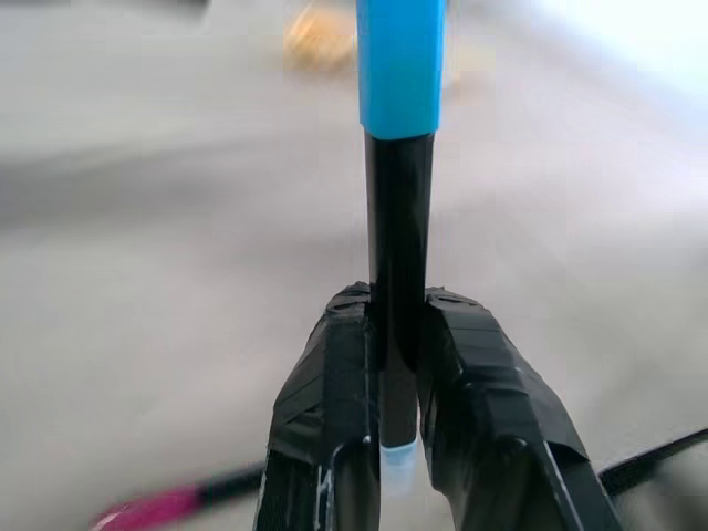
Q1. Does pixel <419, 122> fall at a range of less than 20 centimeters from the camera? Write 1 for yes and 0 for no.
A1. 1

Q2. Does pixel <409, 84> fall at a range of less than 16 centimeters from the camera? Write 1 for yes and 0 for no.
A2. 1

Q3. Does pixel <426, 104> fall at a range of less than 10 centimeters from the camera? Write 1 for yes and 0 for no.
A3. 1

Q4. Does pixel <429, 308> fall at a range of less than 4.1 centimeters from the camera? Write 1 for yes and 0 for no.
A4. 0

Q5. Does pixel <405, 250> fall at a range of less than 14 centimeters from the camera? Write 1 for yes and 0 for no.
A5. 1

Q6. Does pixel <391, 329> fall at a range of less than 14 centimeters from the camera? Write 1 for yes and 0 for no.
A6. 1

